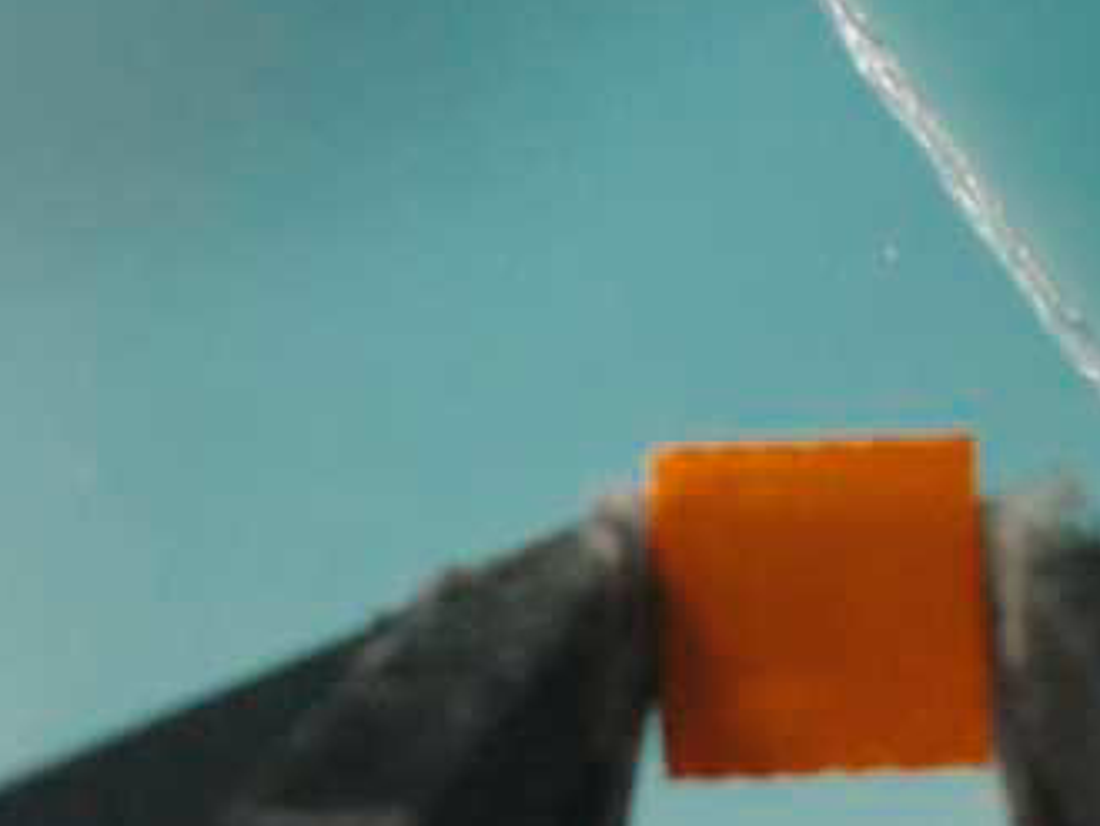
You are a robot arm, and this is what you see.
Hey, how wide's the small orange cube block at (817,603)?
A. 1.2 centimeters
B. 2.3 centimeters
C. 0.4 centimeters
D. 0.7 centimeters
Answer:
B.
